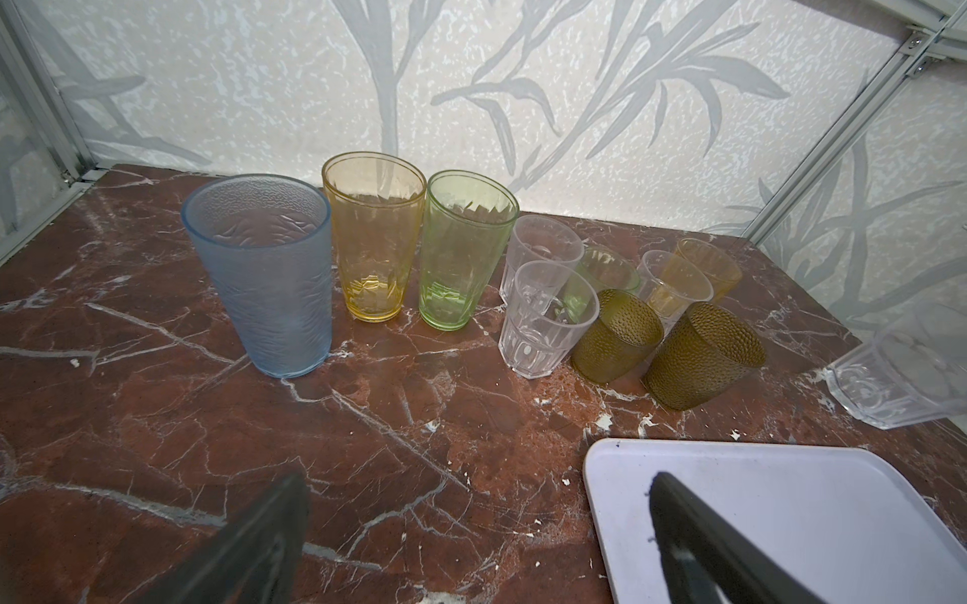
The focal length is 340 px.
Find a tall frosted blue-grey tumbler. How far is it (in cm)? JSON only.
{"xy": [257, 221], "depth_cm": 25.9}
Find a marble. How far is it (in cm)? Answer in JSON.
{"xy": [149, 431], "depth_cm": 24.6}
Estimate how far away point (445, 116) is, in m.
0.51
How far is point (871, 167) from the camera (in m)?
0.61
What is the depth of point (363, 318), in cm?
35.2
